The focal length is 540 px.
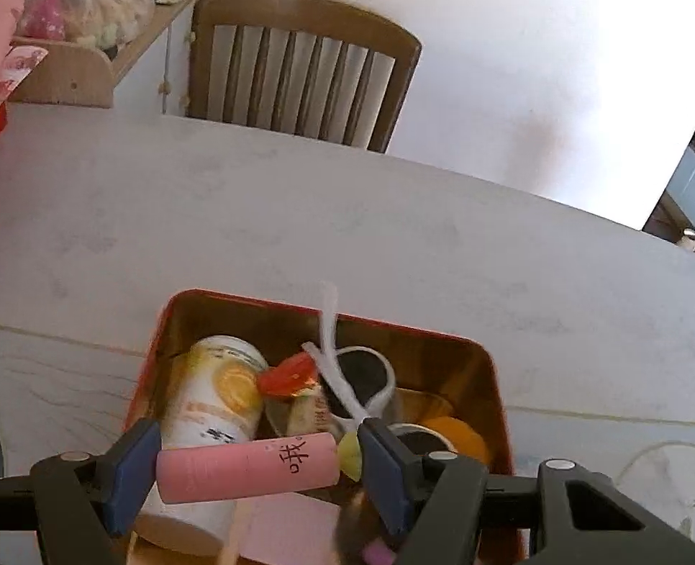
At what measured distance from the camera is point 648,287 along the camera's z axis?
53.2cm

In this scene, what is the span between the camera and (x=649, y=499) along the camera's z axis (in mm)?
326

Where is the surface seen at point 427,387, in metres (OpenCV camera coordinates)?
(0.050, 0.064, 0.326)

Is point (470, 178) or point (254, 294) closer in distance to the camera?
point (254, 294)

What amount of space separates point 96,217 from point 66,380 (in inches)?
6.20

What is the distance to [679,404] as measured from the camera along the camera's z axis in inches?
16.08

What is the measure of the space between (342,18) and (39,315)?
0.89 m

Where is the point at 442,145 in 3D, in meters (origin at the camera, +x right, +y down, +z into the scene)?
(0.235, -0.326, 1.257)

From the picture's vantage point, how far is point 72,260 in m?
0.35

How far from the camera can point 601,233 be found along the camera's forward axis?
22.98 inches

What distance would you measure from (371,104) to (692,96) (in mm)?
888

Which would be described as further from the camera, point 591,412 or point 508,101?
point 508,101

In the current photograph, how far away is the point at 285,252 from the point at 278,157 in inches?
5.53

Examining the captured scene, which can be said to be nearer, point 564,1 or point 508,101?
point 564,1

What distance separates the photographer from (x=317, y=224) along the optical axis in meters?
0.45

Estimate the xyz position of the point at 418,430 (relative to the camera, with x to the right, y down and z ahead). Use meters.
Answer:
(0.035, 0.070, 0.251)

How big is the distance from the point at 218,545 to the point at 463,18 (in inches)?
44.32

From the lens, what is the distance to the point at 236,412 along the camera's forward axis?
0.24 meters

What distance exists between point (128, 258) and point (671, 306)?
543 mm

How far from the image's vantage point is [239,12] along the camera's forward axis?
94.0cm

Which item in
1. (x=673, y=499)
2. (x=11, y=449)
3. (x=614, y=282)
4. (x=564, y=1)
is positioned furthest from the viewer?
(x=564, y=1)

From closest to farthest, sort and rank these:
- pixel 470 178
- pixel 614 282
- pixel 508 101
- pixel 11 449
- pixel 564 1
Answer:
pixel 11 449
pixel 614 282
pixel 470 178
pixel 564 1
pixel 508 101

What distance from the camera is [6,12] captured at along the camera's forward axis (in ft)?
1.14
